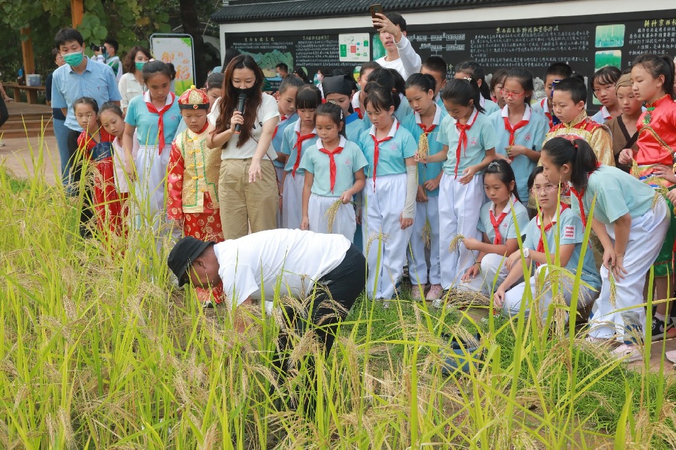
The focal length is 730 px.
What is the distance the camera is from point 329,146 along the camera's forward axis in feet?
14.6

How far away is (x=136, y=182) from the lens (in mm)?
4957

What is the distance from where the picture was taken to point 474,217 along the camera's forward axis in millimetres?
4391

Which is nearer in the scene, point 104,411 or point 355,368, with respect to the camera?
point 355,368

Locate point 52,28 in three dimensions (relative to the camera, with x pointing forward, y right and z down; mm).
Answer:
(12734, -4982, -3438)

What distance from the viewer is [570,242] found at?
12.2ft

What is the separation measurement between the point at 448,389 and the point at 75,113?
3.80 m

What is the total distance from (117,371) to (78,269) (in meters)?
1.05

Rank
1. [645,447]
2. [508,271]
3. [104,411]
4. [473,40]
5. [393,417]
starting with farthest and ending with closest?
[473,40]
[508,271]
[104,411]
[393,417]
[645,447]

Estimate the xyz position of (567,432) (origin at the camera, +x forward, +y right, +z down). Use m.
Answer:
(2.42, 0.76, 0.69)

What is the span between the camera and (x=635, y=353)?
314cm

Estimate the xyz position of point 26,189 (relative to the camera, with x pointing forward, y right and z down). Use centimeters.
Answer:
(415, -177, -20)

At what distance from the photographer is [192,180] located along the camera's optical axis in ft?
15.1

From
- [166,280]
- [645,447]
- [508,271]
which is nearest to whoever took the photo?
[645,447]

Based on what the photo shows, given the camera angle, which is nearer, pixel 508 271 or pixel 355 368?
pixel 355 368

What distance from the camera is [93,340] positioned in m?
2.33

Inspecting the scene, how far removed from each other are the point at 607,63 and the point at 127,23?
26.1 ft

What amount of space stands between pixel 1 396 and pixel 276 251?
113cm

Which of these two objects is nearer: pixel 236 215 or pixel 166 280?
pixel 166 280

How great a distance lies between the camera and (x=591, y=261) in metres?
3.90

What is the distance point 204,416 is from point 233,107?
2.83 meters

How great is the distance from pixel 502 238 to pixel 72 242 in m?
2.34

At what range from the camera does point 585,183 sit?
3.23 m
